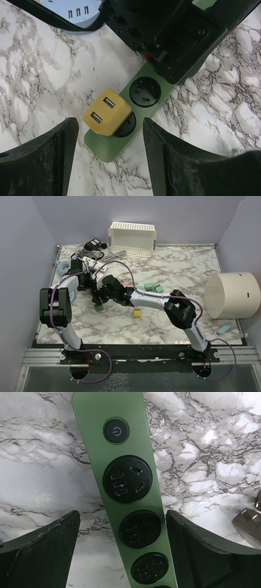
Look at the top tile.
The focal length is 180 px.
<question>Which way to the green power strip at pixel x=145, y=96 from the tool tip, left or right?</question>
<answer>Right</answer>
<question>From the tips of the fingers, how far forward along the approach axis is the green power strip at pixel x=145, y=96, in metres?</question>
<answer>0.053 metres</answer>
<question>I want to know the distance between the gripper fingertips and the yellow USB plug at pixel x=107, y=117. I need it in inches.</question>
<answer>0.7 inches</answer>
